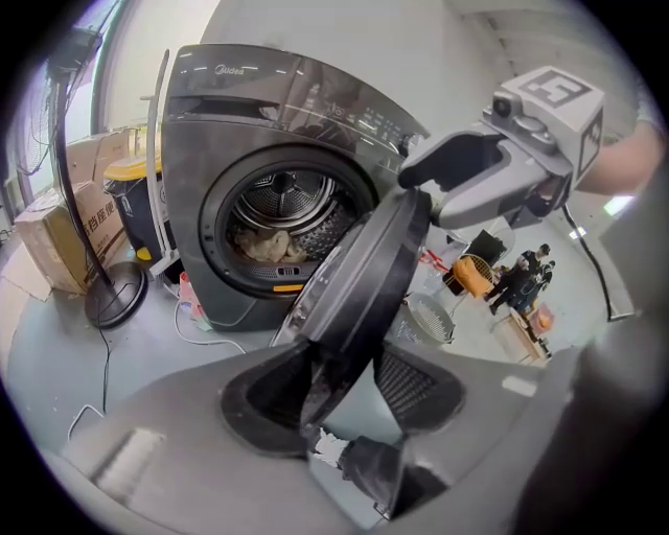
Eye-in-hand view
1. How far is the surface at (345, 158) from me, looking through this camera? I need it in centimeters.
about 27.6 centimeters
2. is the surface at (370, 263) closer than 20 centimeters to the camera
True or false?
true
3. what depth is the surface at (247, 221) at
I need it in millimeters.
about 677 millimeters
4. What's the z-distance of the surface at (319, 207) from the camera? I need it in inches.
about 31.0 inches
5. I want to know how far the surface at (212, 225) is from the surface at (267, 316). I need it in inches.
about 15.6 inches
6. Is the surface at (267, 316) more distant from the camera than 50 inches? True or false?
false
